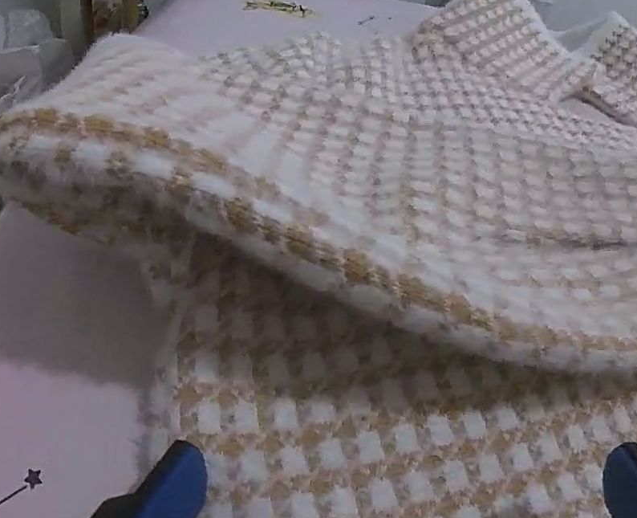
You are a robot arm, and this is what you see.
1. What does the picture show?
A fluffy white and tan checked blanket lies loosely folded on a pale pinkish-lilac surface, with two blue and black gripper tips at the bottom edge.
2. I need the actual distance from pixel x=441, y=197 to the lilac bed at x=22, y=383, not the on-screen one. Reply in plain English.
Approximately 0.161 m.
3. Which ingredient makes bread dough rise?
Yeast
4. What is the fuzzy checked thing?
A blanket
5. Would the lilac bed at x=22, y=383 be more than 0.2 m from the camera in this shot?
no
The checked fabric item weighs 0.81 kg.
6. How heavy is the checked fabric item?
0.81 kg
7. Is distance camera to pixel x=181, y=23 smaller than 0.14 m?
no
